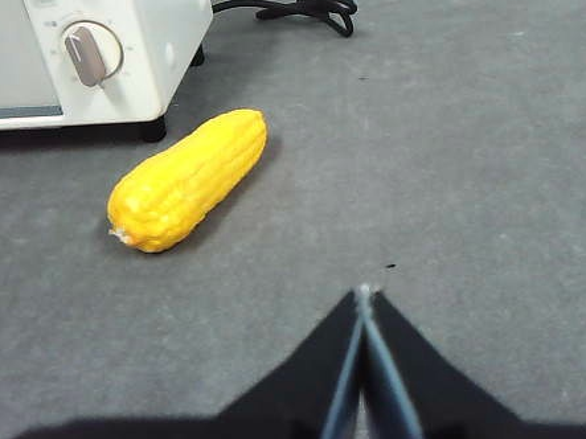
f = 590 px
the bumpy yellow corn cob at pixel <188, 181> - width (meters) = 0.043
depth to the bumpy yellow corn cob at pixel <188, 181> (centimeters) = 32.6
